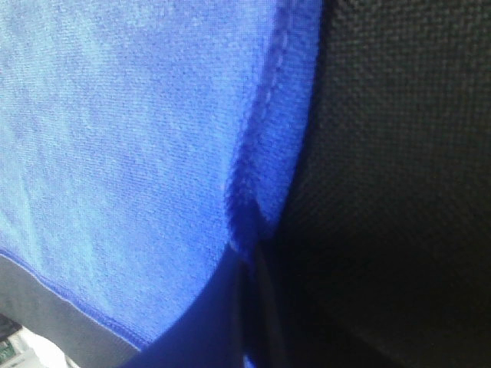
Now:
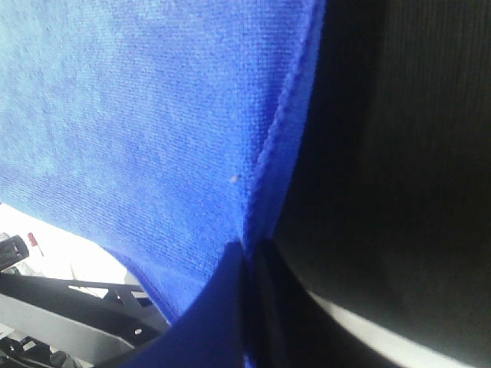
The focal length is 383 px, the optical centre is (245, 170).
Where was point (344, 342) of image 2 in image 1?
on the gripper
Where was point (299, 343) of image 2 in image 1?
on the gripper
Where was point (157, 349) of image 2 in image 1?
on the gripper
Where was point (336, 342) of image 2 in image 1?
on the gripper
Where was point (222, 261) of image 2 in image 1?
on the gripper
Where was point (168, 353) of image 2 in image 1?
on the gripper
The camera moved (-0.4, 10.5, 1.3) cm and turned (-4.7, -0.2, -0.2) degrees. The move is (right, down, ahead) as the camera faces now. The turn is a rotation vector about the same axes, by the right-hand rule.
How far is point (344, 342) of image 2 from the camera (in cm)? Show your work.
Same point in image 1: it moves with the camera, so can't triangulate
Estimated depth ≈ 6.7 cm
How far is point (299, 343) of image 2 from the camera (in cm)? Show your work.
Same point in image 1: it moves with the camera, so can't triangulate
Estimated depth ≈ 6.7 cm
